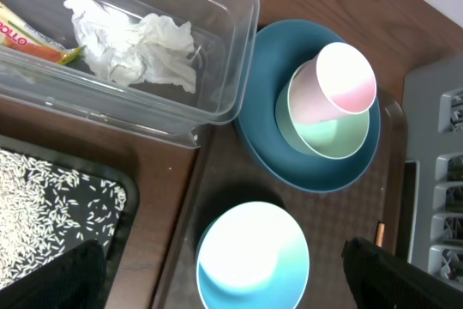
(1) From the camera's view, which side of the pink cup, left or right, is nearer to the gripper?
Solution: left
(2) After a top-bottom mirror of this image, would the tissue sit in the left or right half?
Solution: left
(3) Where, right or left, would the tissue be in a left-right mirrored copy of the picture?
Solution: right
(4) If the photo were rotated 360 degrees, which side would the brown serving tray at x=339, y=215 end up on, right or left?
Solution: right
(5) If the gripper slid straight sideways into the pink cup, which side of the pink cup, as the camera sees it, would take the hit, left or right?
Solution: left
